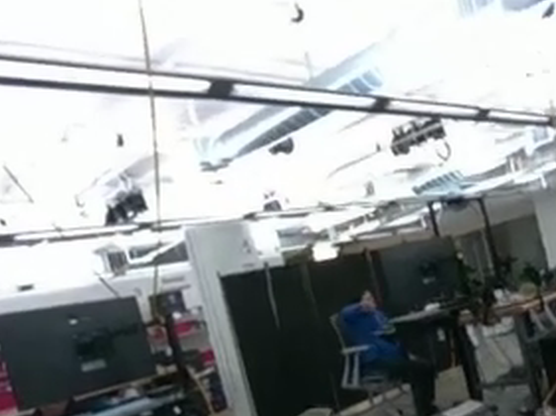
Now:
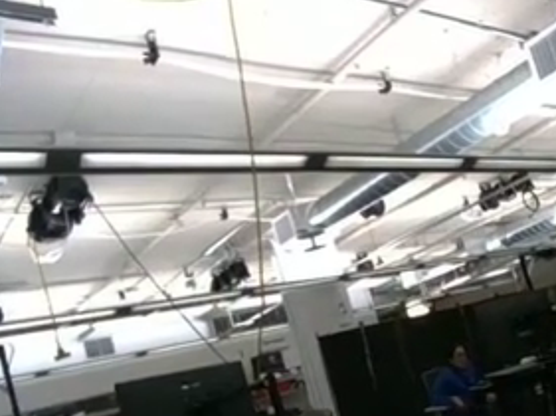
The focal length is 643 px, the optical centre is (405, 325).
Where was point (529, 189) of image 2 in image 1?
[441, 136]
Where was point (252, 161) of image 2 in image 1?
[149, 83]
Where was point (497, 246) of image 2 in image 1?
[407, 193]
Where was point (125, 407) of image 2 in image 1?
[4, 342]
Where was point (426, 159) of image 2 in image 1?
[337, 96]
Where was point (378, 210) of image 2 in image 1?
[287, 148]
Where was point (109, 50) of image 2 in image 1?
out of view
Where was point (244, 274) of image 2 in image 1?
[141, 207]
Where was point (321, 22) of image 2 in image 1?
out of view
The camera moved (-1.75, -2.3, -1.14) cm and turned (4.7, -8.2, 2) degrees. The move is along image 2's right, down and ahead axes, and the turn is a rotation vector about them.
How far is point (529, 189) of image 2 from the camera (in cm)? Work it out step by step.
In image 1: (441, 136)
Lens distortion: small
With the camera's turn undone = (441, 136) rotated by (-4.7, 8.2, -2) degrees = (527, 187)
Disparity in x = 527 - 529 = -2 px, too small to triangulate
Depth ≈ 574.0 cm
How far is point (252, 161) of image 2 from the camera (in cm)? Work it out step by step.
In image 1: (149, 83)
Lens distortion: small
With the camera's turn undone = (149, 83) rotated by (-4.7, 8.2, -2) degrees = (249, 158)
Disparity in x = 249 - 252 = -3 px, too small to triangulate
Depth ≈ 367.8 cm
